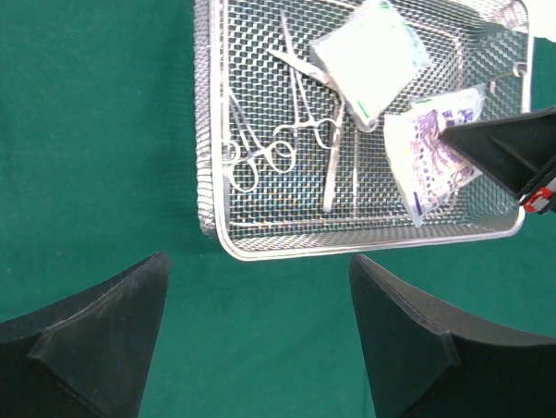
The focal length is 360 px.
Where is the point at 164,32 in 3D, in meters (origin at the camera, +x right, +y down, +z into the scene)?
(-0.088, -0.136, 0.280)

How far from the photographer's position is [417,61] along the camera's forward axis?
356 millimetres

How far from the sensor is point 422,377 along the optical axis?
77mm

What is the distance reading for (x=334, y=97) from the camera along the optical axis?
0.348 metres

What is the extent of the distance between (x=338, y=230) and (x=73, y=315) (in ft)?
0.984

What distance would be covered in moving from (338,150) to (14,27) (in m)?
0.268

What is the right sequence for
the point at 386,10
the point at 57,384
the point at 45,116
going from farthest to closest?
1. the point at 386,10
2. the point at 45,116
3. the point at 57,384

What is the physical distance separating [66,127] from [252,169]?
0.144m

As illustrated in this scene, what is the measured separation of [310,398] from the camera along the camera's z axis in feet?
1.196

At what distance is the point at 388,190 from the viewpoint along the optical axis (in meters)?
0.391

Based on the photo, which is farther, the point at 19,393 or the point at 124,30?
the point at 124,30

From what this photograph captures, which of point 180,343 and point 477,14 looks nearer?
point 180,343

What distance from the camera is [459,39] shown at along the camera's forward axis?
0.427 metres

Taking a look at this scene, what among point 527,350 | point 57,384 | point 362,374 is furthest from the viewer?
point 362,374

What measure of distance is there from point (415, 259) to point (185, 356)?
0.273 meters

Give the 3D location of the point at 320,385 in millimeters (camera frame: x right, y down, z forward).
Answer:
(44, 182, 370)

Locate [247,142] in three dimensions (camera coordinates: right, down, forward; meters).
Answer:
(-0.026, -0.056, 0.308)

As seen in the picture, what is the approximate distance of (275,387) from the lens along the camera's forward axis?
34.4 centimetres

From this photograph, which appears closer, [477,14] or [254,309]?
[254,309]

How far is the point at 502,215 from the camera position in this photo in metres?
0.409

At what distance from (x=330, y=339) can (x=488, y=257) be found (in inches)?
10.30

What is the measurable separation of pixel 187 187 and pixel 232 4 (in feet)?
0.517

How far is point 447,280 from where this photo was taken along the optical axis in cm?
44.8
